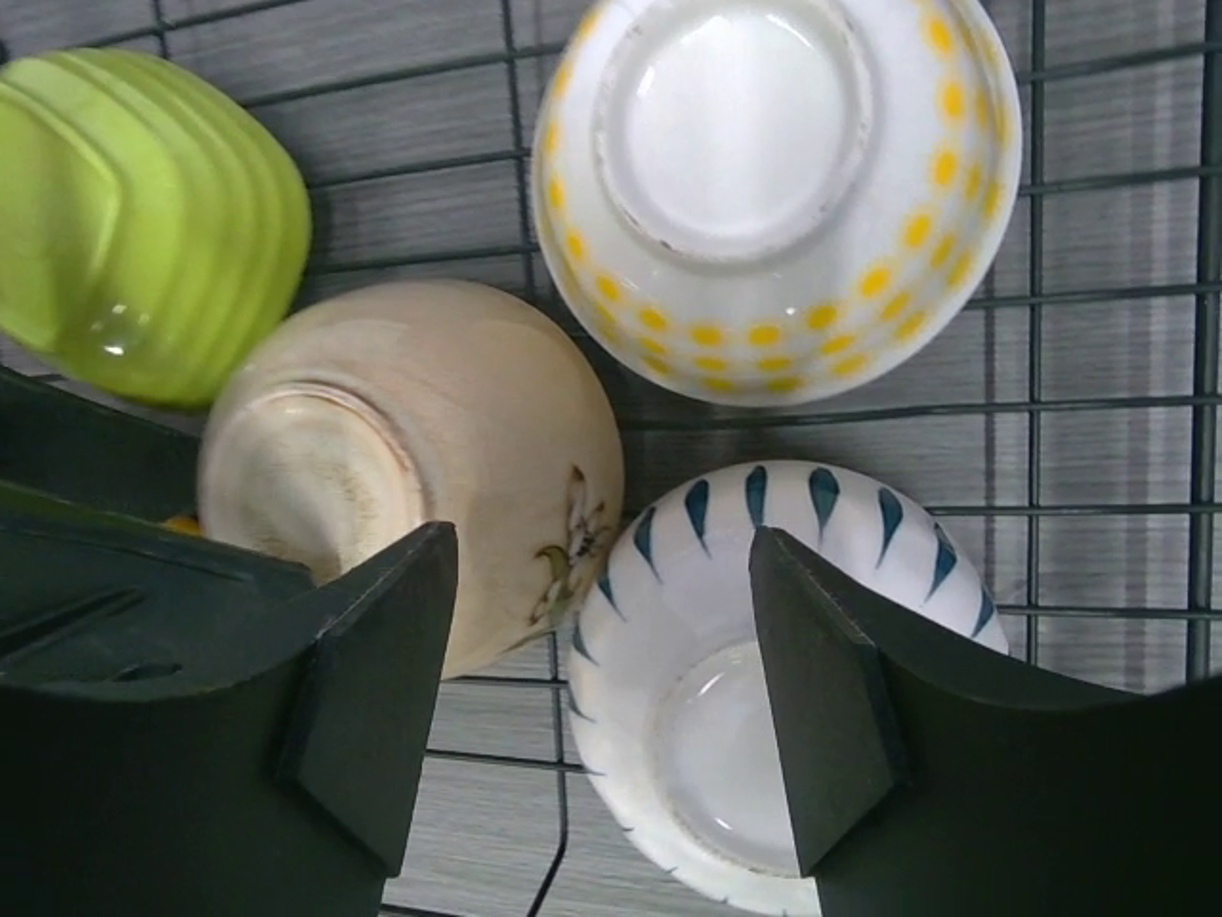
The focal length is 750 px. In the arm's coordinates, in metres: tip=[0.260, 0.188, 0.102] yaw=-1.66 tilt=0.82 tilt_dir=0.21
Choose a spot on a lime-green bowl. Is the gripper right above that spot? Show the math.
Lime-green bowl: at (155, 211)
Where the gripper would land: (635, 525)
Offset right in the image ≈ -0.124 m
Offset up in the image ≈ 0.075 m
Image right, in the arm's axes = (cos(yaw), sin(yaw)) = (cos(-1.66), sin(-1.66)) = (-0.089, -0.996)
Image up, in the arm's axes = (-sin(yaw), cos(yaw)) = (0.996, -0.089)
Move = offset right * image right + offset up * image up = -0.124 * (-0.089, -0.996) + 0.075 * (0.996, -0.089) = (0.086, 0.117) m
Target = tip + move = (0.260, 0.188) + (0.086, 0.117) = (0.346, 0.305) m
Length of the move = sqrt(0.086^2 + 0.117^2) = 0.145 m
Lined up (within 0.02 m)? 0.145 >= 0.02, so no
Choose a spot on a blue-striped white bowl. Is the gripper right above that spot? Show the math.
Blue-striped white bowl: at (673, 721)
Where the gripper would land: (635, 525)
Offset right in the image ≈ 0.014 m
Offset up in the image ≈ -0.039 m
Image right, in the arm's axes = (cos(yaw), sin(yaw)) = (cos(-1.66), sin(-1.66)) = (-0.089, -0.996)
Image up, in the arm's axes = (-sin(yaw), cos(yaw)) = (0.996, -0.089)
Move = offset right * image right + offset up * image up = 0.014 * (-0.089, -0.996) + (-0.039) * (0.996, -0.089) = (-0.040, -0.010) m
Target = tip + move = (0.260, 0.188) + (-0.040, -0.010) = (0.220, 0.178) m
Length of the move = sqrt((-0.040)^2 + (-0.010)^2) = 0.041 m
Lined up (within 0.02 m)? 0.041 >= 0.02, so no
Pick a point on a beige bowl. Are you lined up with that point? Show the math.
Beige bowl: at (401, 405)
Where the gripper would land: (635, 525)
Offset right in the image ≈ -0.046 m
Offset up in the image ≈ 0.027 m
Image right, in the arm's axes = (cos(yaw), sin(yaw)) = (cos(-1.66), sin(-1.66)) = (-0.089, -0.996)
Image up, in the arm's axes = (-sin(yaw), cos(yaw)) = (0.996, -0.089)
Move = offset right * image right + offset up * image up = -0.046 * (-0.089, -0.996) + 0.027 * (0.996, -0.089) = (0.031, 0.043) m
Target = tip + move = (0.260, 0.188) + (0.031, 0.043) = (0.291, 0.231) m
Length of the move = sqrt(0.031^2 + 0.043^2) = 0.053 m
Lined up (within 0.02 m)? 0.053 >= 0.02, so no
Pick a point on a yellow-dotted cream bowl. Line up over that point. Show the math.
Yellow-dotted cream bowl: at (774, 190)
Where the gripper would land: (635, 525)
Offset right in the image ≈ 0.032 m
Offset up in the image ≈ 0.069 m
Image right, in the arm's axes = (cos(yaw), sin(yaw)) = (cos(-1.66), sin(-1.66)) = (-0.089, -0.996)
Image up, in the arm's axes = (-sin(yaw), cos(yaw)) = (0.996, -0.089)
Move = offset right * image right + offset up * image up = 0.032 * (-0.089, -0.996) + 0.069 * (0.996, -0.089) = (0.066, -0.038) m
Target = tip + move = (0.260, 0.188) + (0.066, -0.038) = (0.326, 0.150) m
Length of the move = sqrt(0.066^2 + (-0.038)^2) = 0.076 m
Already lined up (within 0.02 m)? 0.076 >= 0.02, so no
